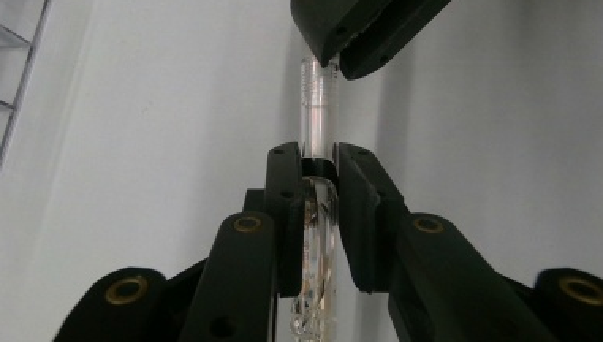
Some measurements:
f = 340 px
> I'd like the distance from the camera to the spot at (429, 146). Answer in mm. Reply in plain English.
The camera is separated from the spot at (429, 146) by 145 mm.
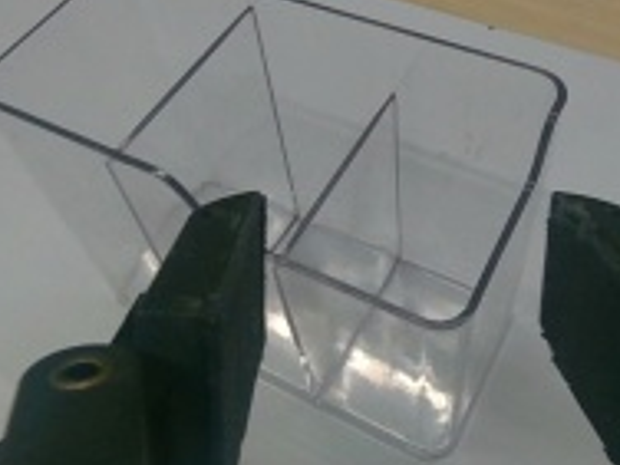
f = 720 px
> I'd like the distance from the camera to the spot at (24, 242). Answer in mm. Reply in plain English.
The camera is separated from the spot at (24, 242) by 274 mm.
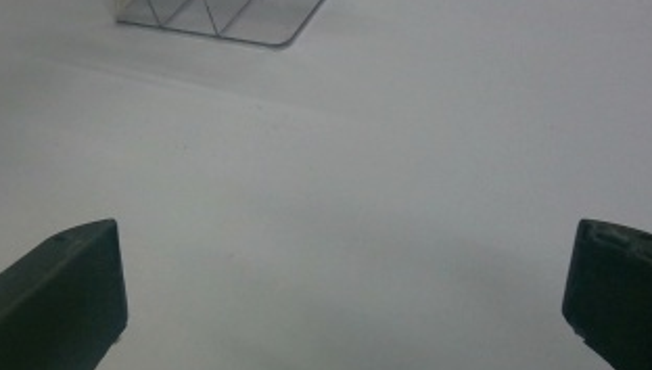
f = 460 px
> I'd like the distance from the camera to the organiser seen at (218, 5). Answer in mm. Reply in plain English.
The camera is separated from the organiser seen at (218, 5) by 256 mm.
